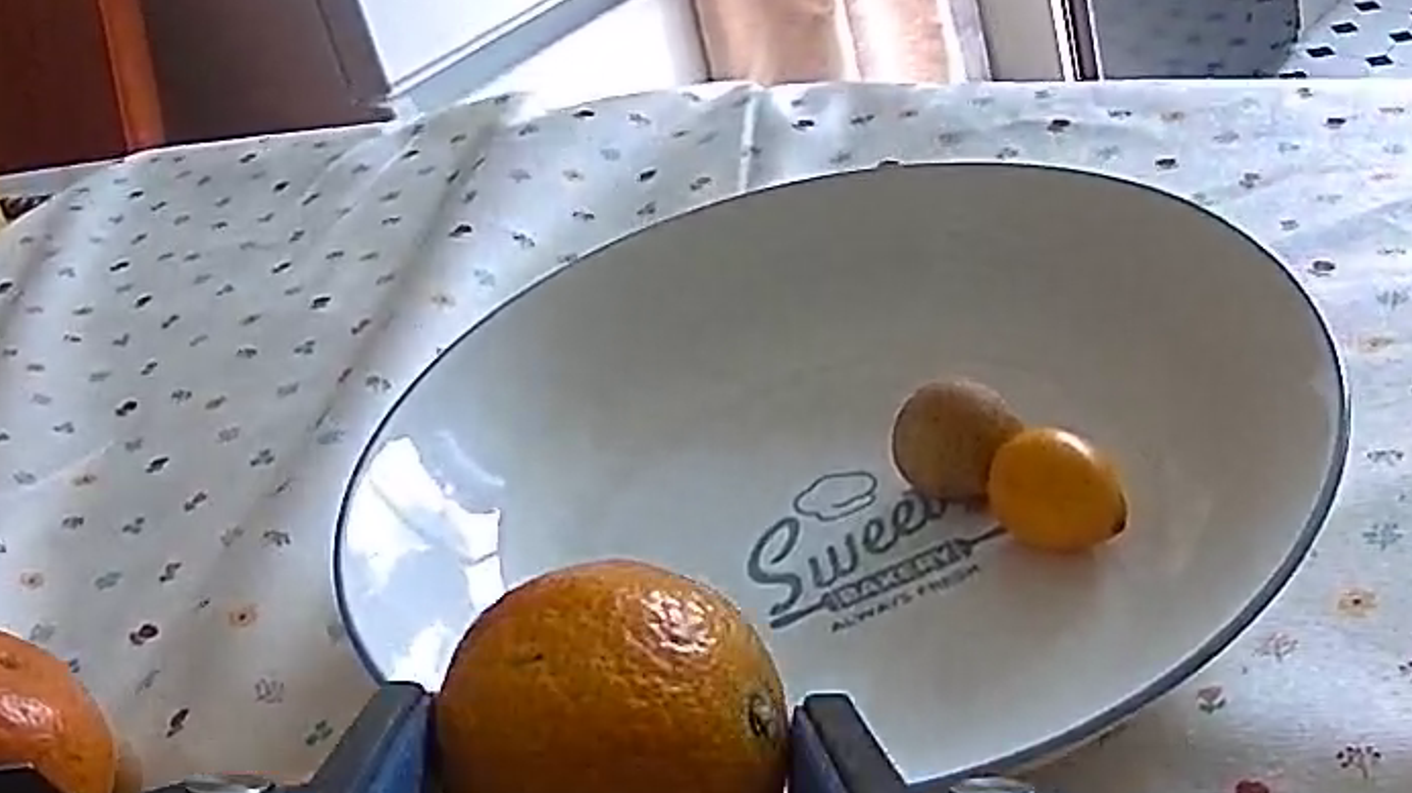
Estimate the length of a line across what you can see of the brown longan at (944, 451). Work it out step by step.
Real size ~ 2.7 cm
Opposite edges: (922, 496), (979, 386)
Size in the image = sqrt((979 - 922)**2 + (496 - 386)**2) = 124 px
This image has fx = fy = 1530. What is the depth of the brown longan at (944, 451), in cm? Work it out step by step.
Depth = focal length * real size / size in the image = 1530 * 2.7 / 124 = 33.3 cm
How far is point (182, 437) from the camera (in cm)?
45.0
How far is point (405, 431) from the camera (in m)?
0.348
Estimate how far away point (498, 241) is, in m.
0.489
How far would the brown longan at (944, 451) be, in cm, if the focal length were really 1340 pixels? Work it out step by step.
Depth = focal length * real size / size in the image = 1340 * 2.7 / 124 = 29.2 cm
